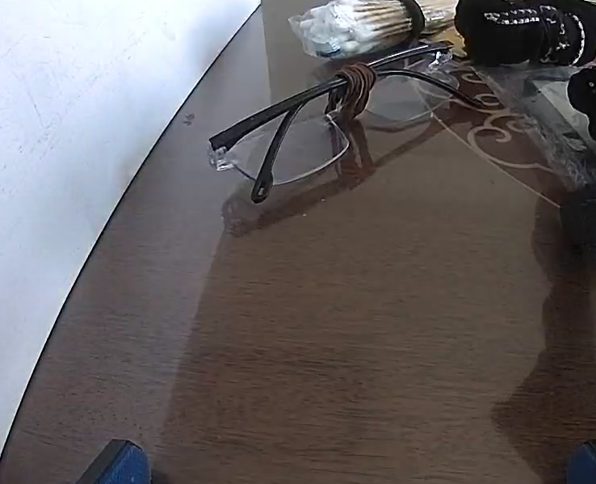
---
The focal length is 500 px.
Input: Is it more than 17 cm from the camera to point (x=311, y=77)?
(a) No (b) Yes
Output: (b)
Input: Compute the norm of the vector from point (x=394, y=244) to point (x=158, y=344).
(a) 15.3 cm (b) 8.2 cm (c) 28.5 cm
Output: (b)
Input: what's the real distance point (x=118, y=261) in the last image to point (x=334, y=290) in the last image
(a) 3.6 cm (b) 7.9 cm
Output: (b)
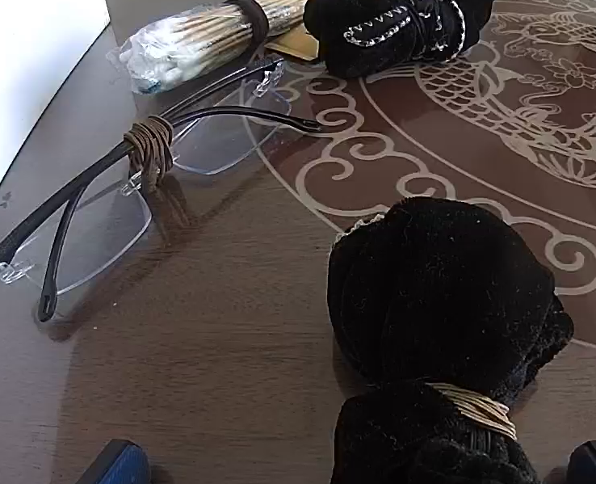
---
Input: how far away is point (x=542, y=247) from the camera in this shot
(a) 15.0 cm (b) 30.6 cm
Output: (a)
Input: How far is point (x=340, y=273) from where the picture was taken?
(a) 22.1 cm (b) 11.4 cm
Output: (b)
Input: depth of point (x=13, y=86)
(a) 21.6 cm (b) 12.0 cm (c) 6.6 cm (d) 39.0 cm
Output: (a)
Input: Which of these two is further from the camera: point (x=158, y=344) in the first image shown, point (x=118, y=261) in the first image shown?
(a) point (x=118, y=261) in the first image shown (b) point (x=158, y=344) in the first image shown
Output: (a)
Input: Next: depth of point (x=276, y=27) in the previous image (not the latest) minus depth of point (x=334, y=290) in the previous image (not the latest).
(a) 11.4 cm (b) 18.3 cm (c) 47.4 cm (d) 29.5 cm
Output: (b)
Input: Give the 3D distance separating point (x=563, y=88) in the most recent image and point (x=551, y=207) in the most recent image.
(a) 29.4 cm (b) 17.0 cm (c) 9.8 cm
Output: (c)
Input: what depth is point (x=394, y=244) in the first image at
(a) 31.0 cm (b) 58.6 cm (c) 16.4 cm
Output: (c)
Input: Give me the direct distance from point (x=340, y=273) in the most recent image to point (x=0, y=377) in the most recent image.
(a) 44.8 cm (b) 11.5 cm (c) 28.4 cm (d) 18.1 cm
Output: (b)
